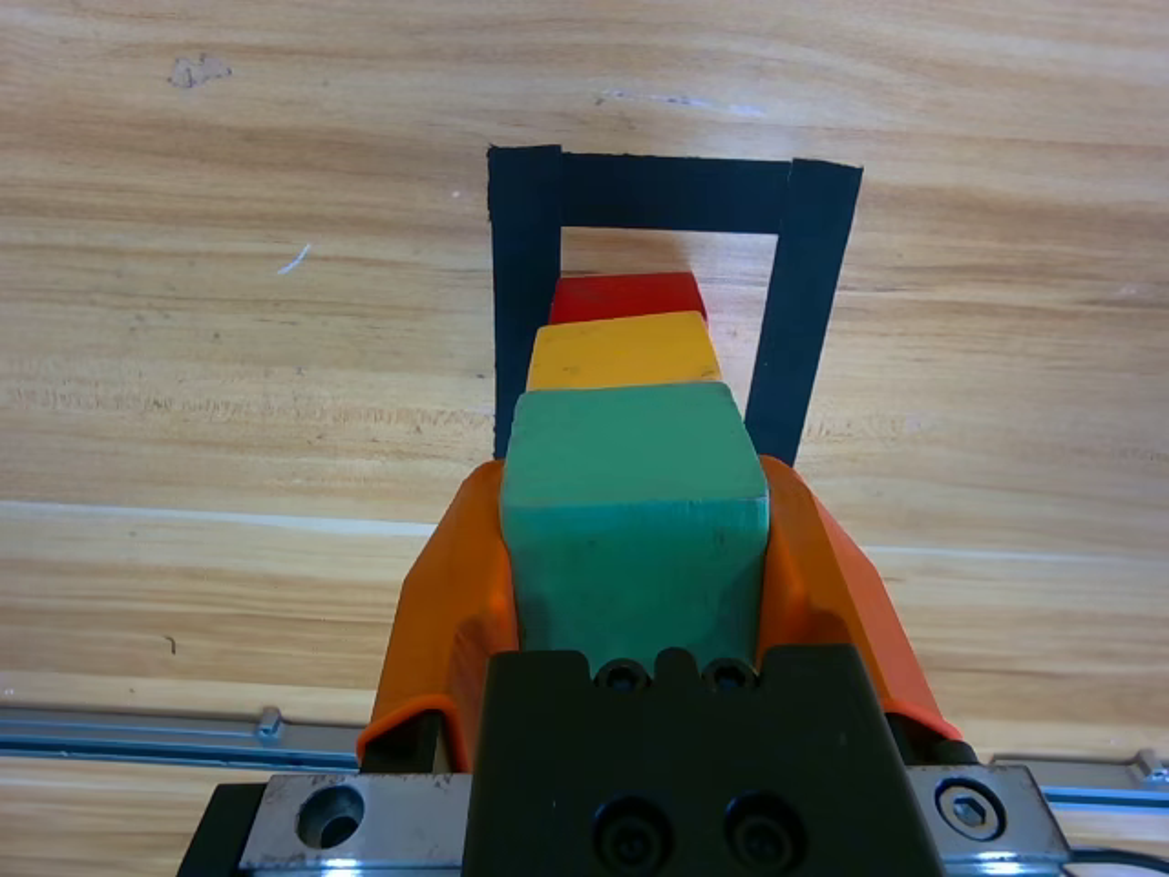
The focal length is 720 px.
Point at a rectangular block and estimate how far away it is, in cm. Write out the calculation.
Location: (660, 348)
Edge pixels: (532, 357), (710, 345)
Size in the image = sqrt((710 - 532)^2 + (357 - 345)^2) = 178 px
True size: about 3.8 cm
Distance = focal length * true size / size in the image = 720 * 3.8 / 178 = 15.4 cm
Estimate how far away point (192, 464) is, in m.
0.251
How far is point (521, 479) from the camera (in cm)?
11.7
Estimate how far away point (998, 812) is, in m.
0.073
